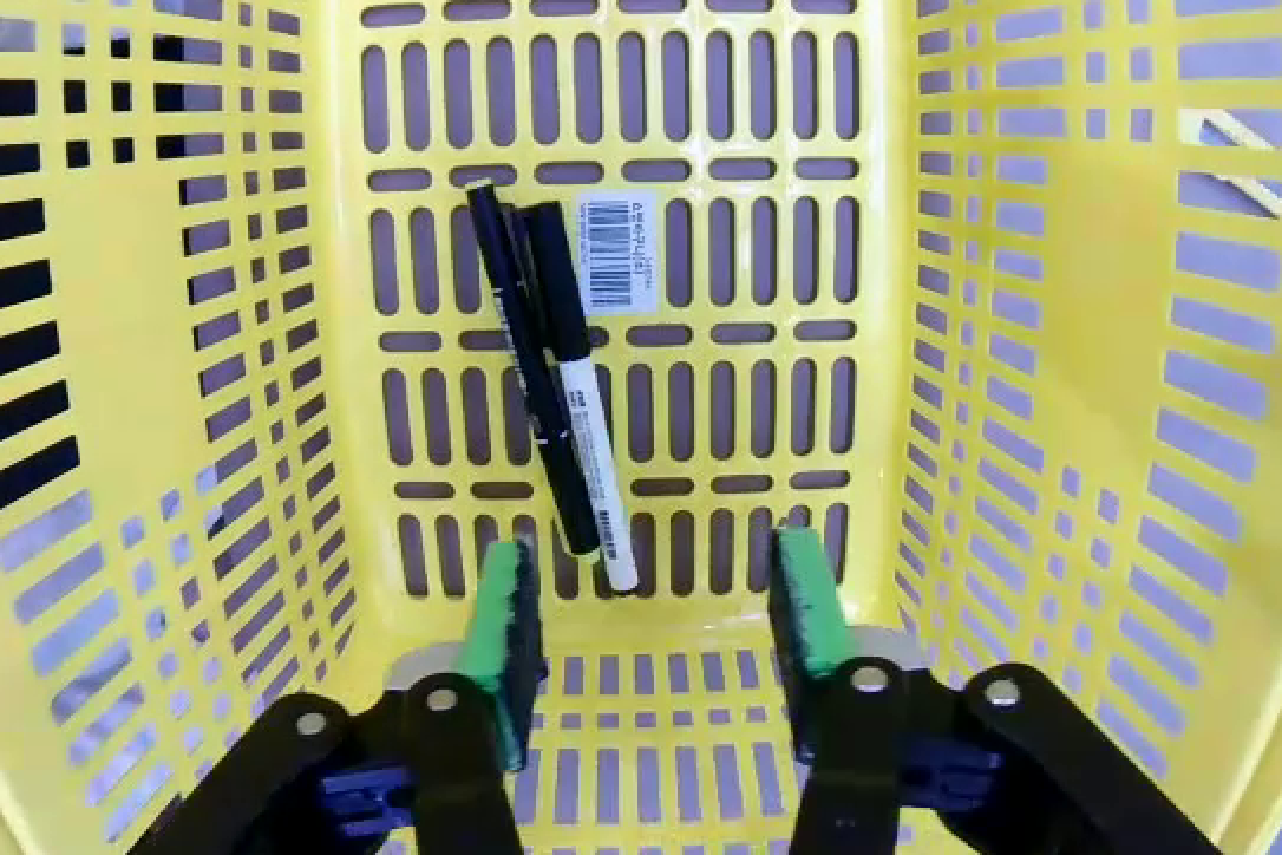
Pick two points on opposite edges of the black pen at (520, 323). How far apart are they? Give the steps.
True size ≈ 12.6 cm
Edge pixels: (479, 184), (587, 551)
Size in pixels = √((587 − 479)² + (551 − 184)²) = 383 px
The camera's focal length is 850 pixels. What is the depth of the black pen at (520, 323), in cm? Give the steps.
Depth = focal length × true size ÷ size in pixels = 850 × 12.6 ÷ 383 = 28.0 cm
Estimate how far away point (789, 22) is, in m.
0.257
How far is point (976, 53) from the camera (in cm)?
21.3
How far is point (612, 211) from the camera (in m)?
0.268
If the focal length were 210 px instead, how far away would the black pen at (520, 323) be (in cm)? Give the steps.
Depth = focal length × true size ÷ size in pixels = 210 × 12.6 ÷ 383 = 6.9 cm
